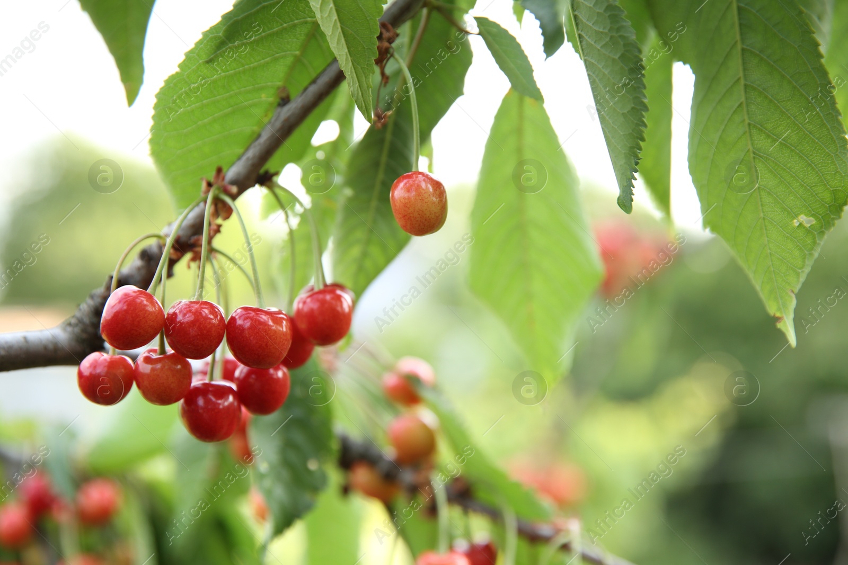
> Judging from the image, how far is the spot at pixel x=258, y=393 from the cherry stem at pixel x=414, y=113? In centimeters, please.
11.4 cm
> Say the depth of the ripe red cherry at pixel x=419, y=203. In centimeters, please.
26.9 cm
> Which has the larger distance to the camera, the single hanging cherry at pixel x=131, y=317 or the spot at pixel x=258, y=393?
The spot at pixel x=258, y=393
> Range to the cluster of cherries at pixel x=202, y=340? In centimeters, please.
26.0 cm
